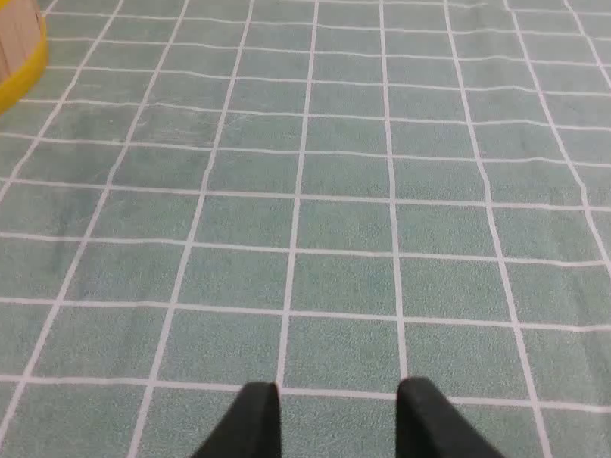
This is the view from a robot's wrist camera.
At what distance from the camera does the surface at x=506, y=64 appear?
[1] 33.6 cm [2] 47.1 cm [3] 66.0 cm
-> 2
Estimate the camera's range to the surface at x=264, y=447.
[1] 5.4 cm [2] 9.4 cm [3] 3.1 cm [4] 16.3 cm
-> 2
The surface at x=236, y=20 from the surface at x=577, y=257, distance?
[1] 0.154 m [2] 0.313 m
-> 2
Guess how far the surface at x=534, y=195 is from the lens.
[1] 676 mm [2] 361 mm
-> 2
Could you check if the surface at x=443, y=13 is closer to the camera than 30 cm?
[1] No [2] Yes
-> 1
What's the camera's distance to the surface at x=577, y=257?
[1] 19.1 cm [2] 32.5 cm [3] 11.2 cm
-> 2
